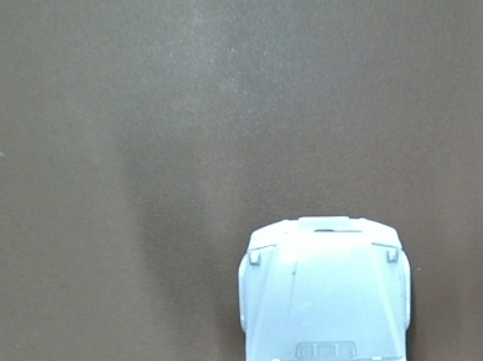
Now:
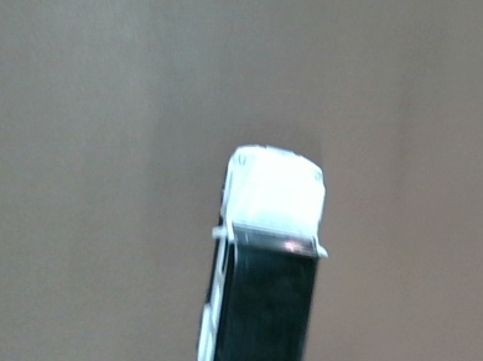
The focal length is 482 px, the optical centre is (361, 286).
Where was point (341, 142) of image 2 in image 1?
[457, 359]
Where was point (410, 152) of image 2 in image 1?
out of view
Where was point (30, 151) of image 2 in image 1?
out of view
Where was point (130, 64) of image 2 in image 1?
[128, 336]
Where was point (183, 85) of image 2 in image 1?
[205, 344]
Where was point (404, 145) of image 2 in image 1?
out of view
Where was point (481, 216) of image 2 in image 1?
out of view
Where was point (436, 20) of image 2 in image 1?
out of view
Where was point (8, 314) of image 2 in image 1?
out of view
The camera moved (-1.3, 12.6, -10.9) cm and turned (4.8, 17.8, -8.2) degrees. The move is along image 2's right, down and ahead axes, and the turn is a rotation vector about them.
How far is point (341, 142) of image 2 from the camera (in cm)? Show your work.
Same point in image 1: (457, 359)
Lens distortion: small
Without the rotation = (457, 359) rotated by (-4.8, -17.8, 8.2) degrees = (292, 403)
Disparity in y = 403 - 142 = 261 px
Pixels from centre = 403 - 286 = 117 px
Depth = (focal length * move down - pixels from centre * move ahead) / disparity = (482 * 12.6 - 117 * (-10.9)) / 261 = (6073.2 - (-1275.3)) / 261 = 7348.5 / 261 = 28.2 cm
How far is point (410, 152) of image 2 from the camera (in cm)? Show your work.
Same point in image 1: out of view, so can't triangulate
Depth ~ 29.7 cm
